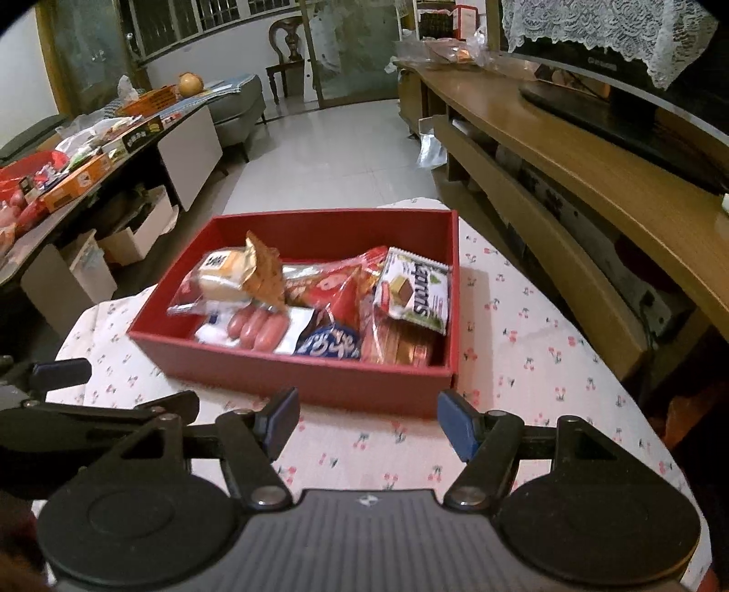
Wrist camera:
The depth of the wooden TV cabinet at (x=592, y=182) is 245 millimeters.
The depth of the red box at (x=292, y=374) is 233 millimeters.
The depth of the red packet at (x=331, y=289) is 296 millimeters.
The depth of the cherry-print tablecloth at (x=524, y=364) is 272 millimeters.
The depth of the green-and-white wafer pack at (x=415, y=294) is 263 millimeters.
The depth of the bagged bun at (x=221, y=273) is 279 millimeters.
